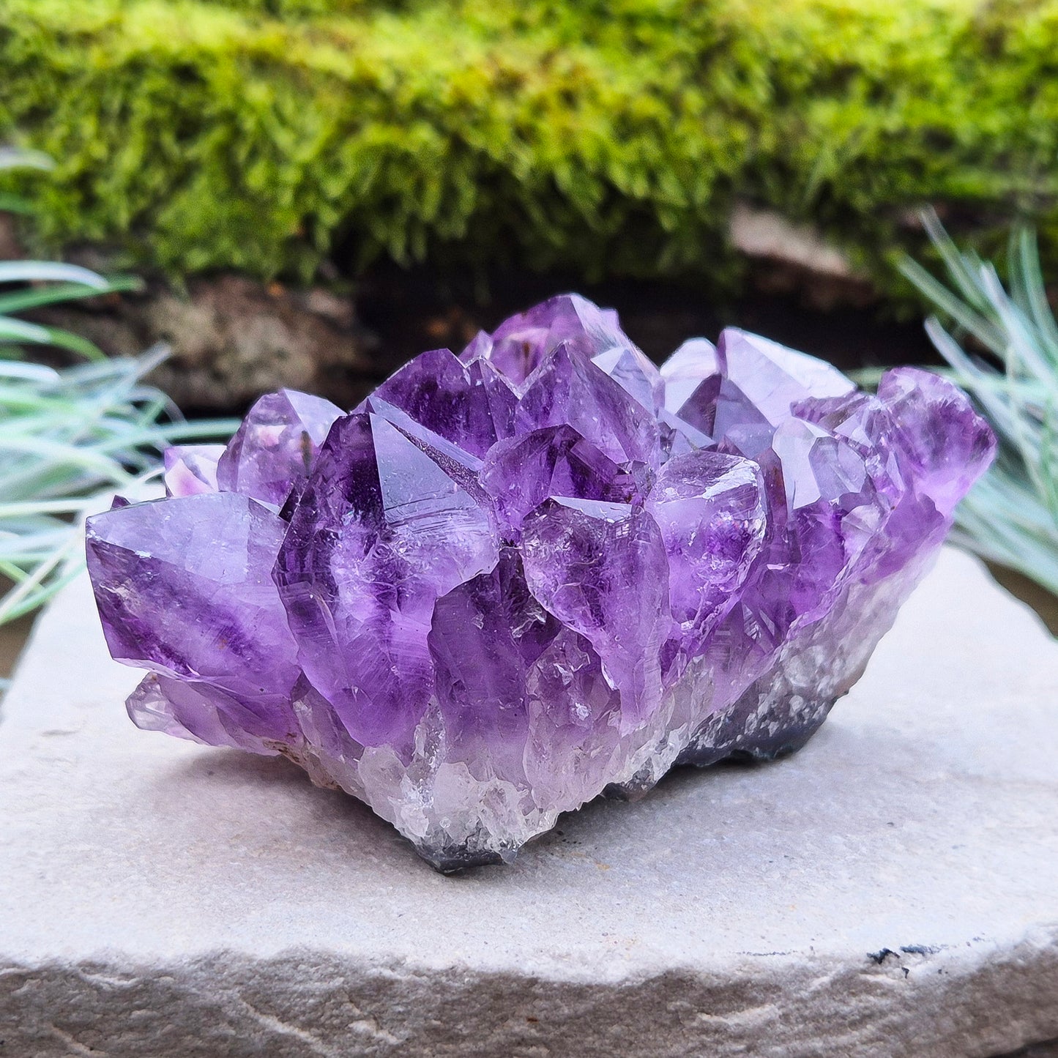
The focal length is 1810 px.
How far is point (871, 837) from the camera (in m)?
0.231
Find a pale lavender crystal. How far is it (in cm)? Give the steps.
Location: (532, 568)
Edge pixels: (113, 644), (989, 460)
Size in pixels = sqrt((989 - 113)**2 + (644 - 460)**2) = 895 px
Real size ~ 10.8 cm
Depth = focal length * real size / size in pixels = 1810 * 10.8 / 895 = 21.8 cm
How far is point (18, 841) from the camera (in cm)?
22.1
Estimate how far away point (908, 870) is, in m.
0.224
